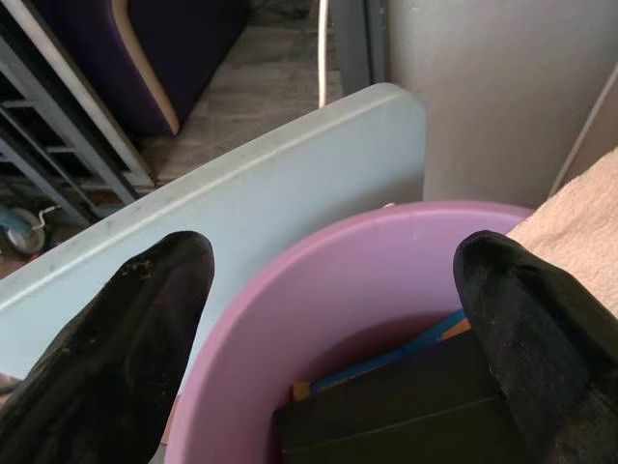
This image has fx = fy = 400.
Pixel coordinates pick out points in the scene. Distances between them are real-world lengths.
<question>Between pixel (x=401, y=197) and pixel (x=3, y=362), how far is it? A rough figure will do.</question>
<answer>about 35 centimeters</answer>
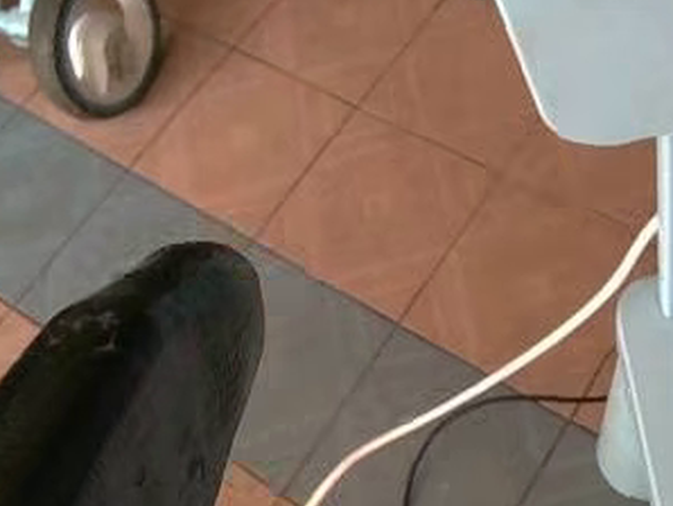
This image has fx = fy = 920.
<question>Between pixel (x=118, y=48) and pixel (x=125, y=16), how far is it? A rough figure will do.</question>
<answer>about 4 centimeters</answer>
